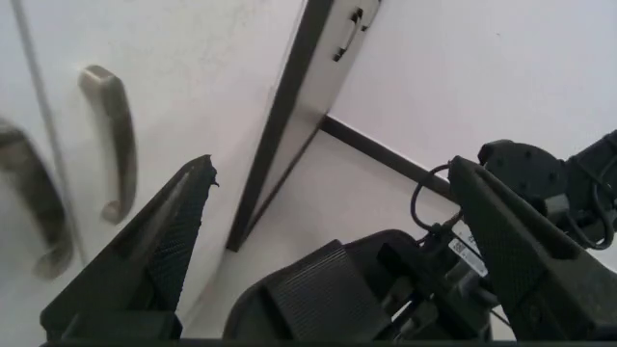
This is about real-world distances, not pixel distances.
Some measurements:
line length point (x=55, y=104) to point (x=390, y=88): 112.7 centimetres
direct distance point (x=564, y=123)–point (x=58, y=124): 129.1 centimetres
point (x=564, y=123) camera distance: 99.5 centimetres
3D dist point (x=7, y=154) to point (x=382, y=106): 116.4 centimetres
